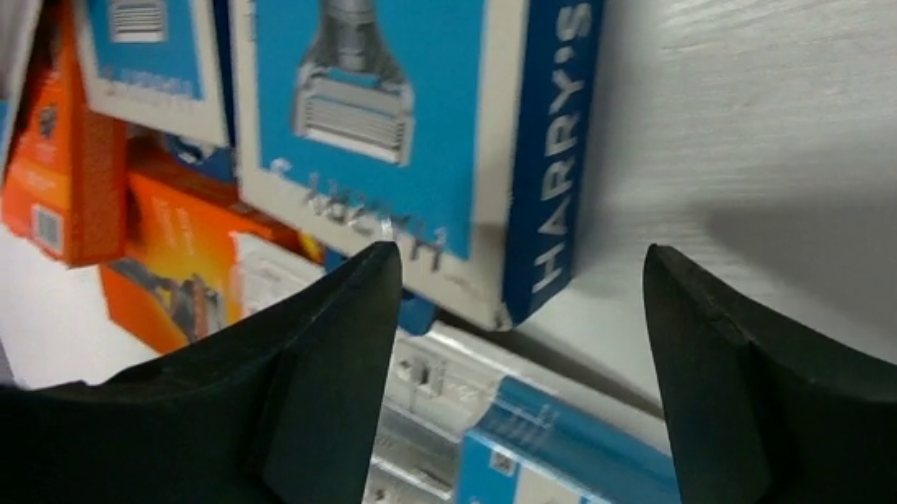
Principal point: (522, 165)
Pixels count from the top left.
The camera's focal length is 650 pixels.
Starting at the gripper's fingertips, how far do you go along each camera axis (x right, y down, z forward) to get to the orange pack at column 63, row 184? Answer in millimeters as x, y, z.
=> -200, -10, 133
